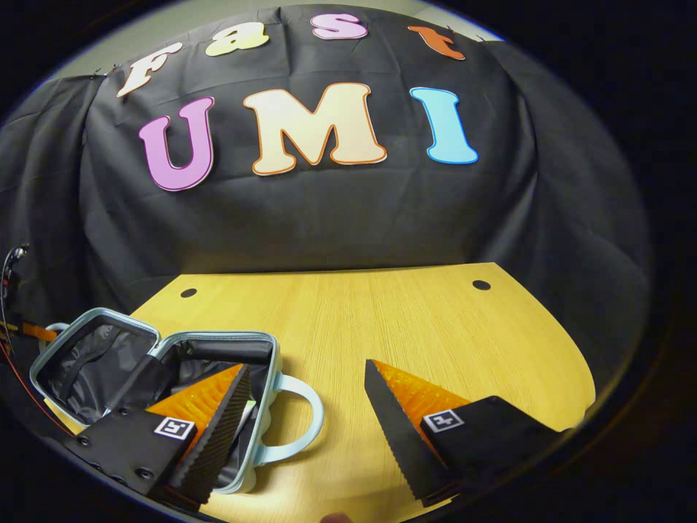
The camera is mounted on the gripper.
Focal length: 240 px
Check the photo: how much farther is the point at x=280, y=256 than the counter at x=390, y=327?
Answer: 0.202 meters
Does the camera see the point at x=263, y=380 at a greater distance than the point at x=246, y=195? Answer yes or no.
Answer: No
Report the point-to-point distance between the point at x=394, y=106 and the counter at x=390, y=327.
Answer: 0.678 meters
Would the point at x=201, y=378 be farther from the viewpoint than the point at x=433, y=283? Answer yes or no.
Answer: No
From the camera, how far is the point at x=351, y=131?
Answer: 0.550 meters
